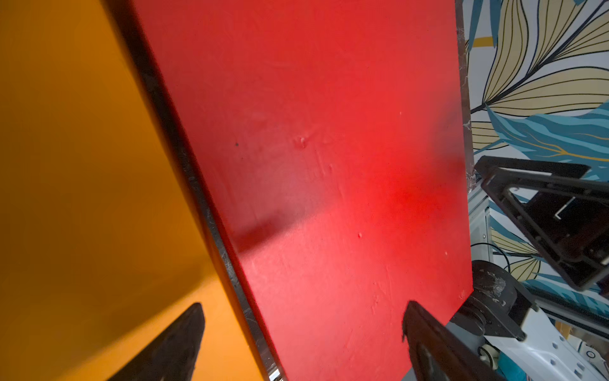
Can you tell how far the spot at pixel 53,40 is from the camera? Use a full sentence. The spot at pixel 53,40 lies at roughly 7.7 centimeters from the camera.
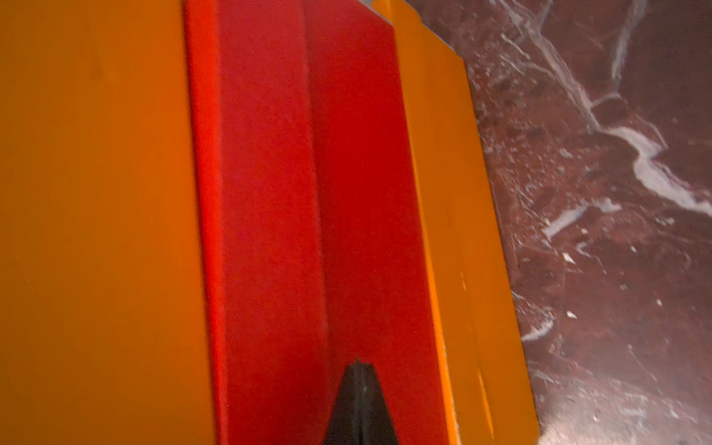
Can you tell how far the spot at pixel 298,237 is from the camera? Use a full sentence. The spot at pixel 298,237 lies at roughly 10.8 centimeters from the camera.
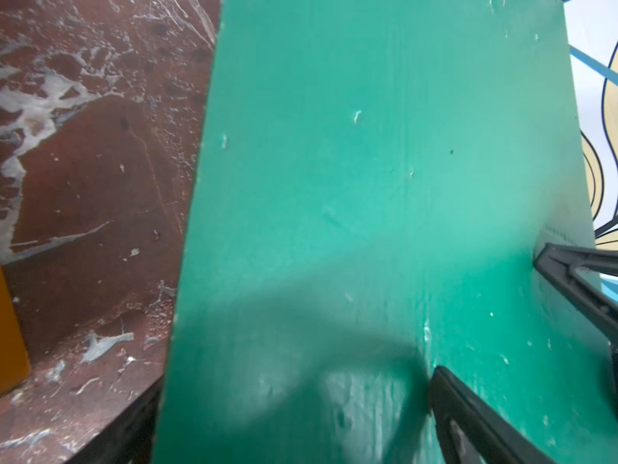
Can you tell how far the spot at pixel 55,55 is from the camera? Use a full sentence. The spot at pixel 55,55 lies at roughly 15.7 centimeters from the camera.
